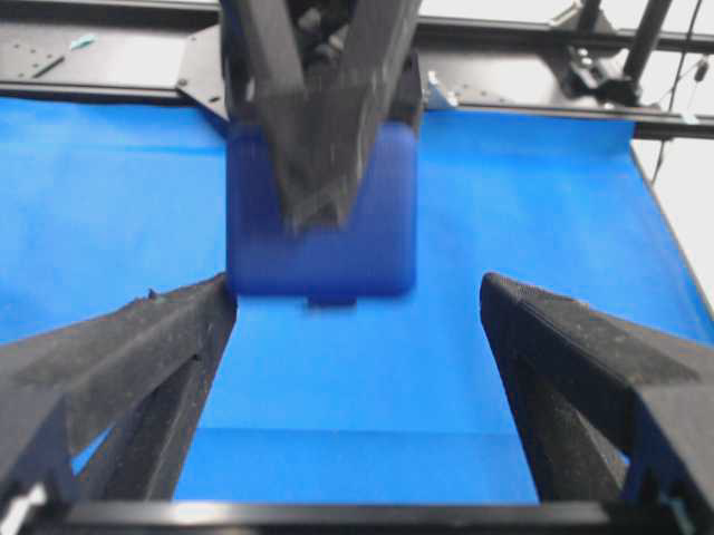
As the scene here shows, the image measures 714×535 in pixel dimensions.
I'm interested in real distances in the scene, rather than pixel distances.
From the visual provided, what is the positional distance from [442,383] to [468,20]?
0.48 meters

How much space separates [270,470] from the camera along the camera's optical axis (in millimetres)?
417

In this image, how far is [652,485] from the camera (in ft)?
0.29

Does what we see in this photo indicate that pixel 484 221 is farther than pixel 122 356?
Yes

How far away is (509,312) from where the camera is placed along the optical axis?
5.62 inches

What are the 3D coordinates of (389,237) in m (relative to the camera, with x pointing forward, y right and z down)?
(0.145, 0.009, -0.005)

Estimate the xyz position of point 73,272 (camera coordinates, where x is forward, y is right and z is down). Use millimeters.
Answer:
(510, -195, 7)

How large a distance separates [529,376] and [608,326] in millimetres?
25

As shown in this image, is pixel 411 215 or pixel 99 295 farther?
pixel 99 295

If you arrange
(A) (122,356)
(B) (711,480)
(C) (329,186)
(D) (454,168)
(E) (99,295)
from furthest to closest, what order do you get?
(D) (454,168)
(E) (99,295)
(C) (329,186)
(A) (122,356)
(B) (711,480)

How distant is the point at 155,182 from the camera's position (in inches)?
22.91

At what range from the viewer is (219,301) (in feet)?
0.51

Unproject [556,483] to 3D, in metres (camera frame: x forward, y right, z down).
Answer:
(0.123, 0.037, 0.038)

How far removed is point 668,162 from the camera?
662 mm

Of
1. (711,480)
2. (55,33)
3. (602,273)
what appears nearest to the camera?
(711,480)

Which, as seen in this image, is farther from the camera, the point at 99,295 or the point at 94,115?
the point at 94,115

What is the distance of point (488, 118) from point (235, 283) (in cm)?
53.9

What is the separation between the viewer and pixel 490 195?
606mm

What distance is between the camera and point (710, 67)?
0.80 meters

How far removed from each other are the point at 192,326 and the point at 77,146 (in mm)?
521

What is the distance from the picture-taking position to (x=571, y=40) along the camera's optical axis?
0.80m

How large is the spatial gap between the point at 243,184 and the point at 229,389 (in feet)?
1.08
